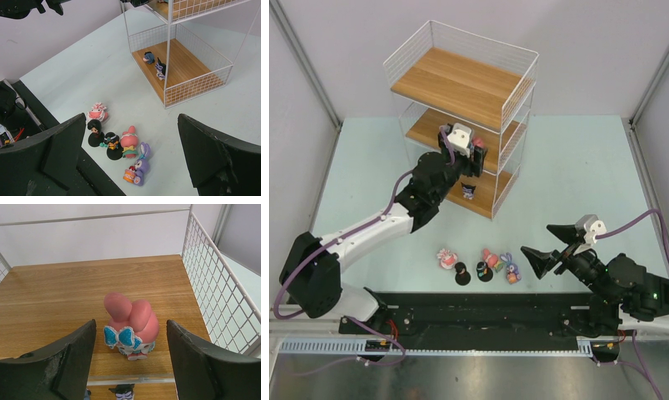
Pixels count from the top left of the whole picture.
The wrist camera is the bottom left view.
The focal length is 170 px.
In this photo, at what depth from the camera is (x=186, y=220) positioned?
62.6cm

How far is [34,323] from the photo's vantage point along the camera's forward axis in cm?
20.3

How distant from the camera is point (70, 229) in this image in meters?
0.45

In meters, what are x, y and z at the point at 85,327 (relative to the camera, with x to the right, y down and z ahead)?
(-0.034, 0.019, 0.124)

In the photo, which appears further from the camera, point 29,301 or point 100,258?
point 100,258

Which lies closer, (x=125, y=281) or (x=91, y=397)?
(x=125, y=281)

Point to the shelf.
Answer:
(217,303)

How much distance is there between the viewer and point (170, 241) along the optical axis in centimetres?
65.6

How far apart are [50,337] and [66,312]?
3.7cm

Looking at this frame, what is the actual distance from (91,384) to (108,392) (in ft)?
0.77

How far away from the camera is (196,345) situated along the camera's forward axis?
0.09 m

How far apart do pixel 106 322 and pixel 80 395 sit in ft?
0.32

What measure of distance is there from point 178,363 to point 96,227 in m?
0.47

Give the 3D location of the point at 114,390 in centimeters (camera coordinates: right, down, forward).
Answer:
(-3.0, 16.8, 31.3)

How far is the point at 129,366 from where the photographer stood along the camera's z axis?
15.8 centimetres

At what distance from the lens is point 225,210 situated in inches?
26.23

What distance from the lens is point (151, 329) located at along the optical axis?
5.01 inches

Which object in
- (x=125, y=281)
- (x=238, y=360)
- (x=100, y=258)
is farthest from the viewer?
(x=100, y=258)
